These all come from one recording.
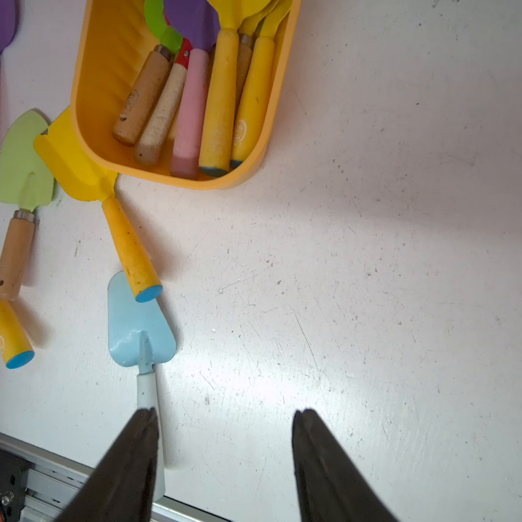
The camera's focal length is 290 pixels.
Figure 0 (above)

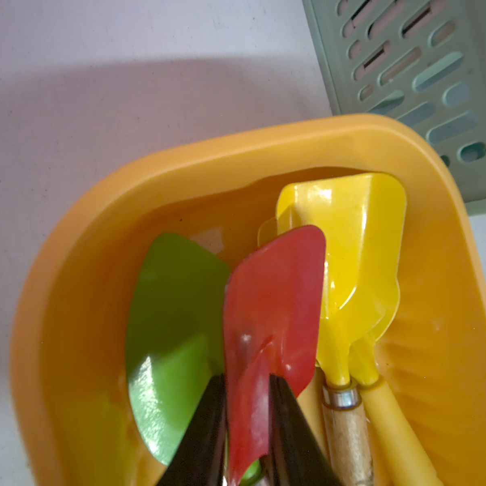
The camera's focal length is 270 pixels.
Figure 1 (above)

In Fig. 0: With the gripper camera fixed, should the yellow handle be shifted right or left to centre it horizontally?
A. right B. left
A.
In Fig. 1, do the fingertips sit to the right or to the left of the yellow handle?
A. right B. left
B.
